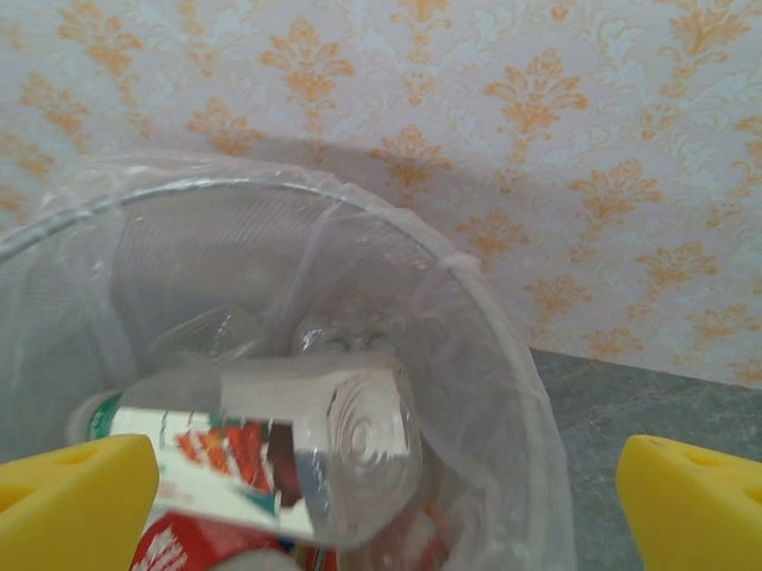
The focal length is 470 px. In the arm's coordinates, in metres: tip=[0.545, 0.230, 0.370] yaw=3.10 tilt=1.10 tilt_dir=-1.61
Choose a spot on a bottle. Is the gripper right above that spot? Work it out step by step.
Bottle: pixel (292, 446)
Where the gripper would land: (386, 553)
Offset right in the image ~ -0.031 m
Offset up in the image ~ 0.020 m
Image right, in the arm's axes = (cos(yaw), sin(yaw)) = (cos(3.10), sin(3.10)) = (-0.999, 0.042)
Image up, in the arm's axes = (-sin(yaw), cos(yaw)) = (-0.042, -0.999)
Move = offset right * image right + offset up * image up = -0.031 * (-0.999, 0.042) + 0.020 * (-0.042, -0.999) = (0.030, -0.021) m
Goal = tip + move = (0.545, 0.230) + (0.030, -0.021) = (0.575, 0.209) m
Distance to move = sqrt(0.030**2 + (-0.021)**2) = 0.037 m
Lined up (within 0.02 m)? 0.037 >= 0.02, so no
